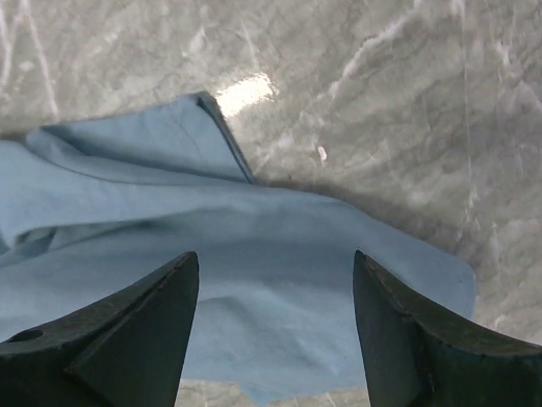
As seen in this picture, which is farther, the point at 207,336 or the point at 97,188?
the point at 97,188

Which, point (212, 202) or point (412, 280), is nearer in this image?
point (412, 280)

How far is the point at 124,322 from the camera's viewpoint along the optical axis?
0.086m

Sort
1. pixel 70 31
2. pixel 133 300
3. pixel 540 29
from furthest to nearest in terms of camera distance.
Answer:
1. pixel 70 31
2. pixel 540 29
3. pixel 133 300

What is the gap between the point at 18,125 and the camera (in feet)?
0.825

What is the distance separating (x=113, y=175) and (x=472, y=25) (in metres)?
0.186

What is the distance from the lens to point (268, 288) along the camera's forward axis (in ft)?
0.635

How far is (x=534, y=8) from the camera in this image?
0.166 metres

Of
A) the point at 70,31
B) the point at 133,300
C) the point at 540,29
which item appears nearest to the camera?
the point at 133,300

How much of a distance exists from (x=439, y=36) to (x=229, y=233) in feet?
0.446

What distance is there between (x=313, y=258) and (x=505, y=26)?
13.2cm

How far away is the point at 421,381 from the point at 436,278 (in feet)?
0.417

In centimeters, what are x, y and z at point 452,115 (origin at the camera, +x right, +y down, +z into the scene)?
(8.4, -4.1, 18.6)

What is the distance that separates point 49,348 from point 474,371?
63 millimetres

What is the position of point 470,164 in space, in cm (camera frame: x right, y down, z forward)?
(9.5, -1.8, 19.0)

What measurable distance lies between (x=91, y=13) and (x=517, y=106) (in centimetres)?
21.5

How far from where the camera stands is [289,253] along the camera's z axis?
0.666 feet

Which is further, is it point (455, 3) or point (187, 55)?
point (187, 55)

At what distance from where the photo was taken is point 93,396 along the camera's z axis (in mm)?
72

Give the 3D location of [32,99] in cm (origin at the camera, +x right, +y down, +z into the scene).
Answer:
(-13.9, -6.1, 24.3)

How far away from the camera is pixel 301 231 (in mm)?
205

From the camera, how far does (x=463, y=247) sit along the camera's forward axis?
20.2 centimetres

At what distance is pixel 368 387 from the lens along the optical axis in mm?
113
